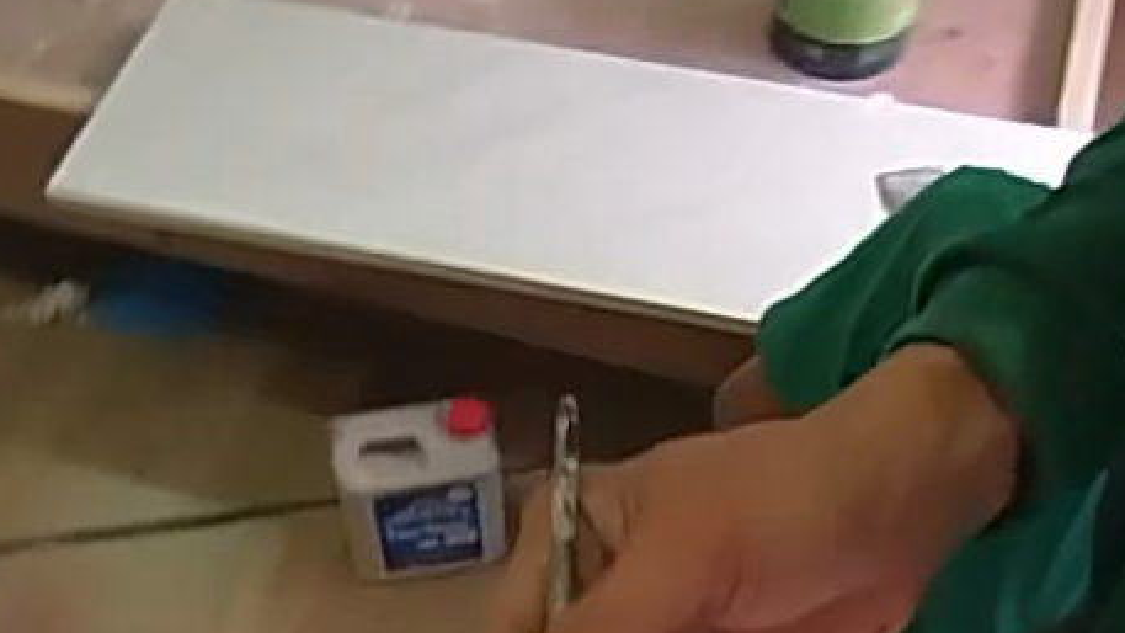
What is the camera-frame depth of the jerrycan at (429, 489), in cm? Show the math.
Edge pixels: (422, 402), (422, 578)
True span across the view ~ 20.0 cm
Span in pixels = 578 - 402 = 176 px
Focal length ~ 1400 px
Distance from the camera = focal length * true span / span in pixels = 1400 * 20.0 / 176 = 159.1 cm
